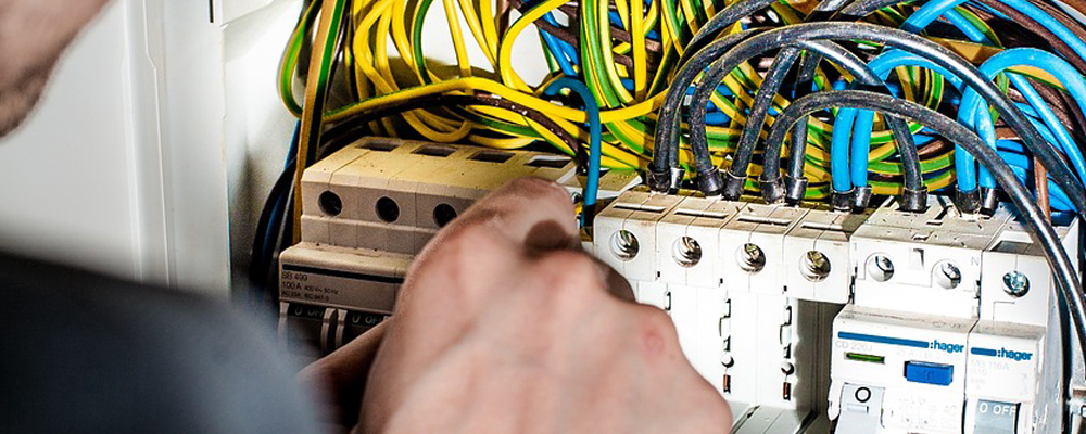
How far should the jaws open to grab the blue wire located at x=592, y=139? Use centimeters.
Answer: 0.4 centimetres
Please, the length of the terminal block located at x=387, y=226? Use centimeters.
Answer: 9.0 centimetres
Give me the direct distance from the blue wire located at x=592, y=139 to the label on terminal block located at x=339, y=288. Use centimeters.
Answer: 8.3 centimetres
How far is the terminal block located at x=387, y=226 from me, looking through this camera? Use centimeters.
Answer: 59.9 centimetres
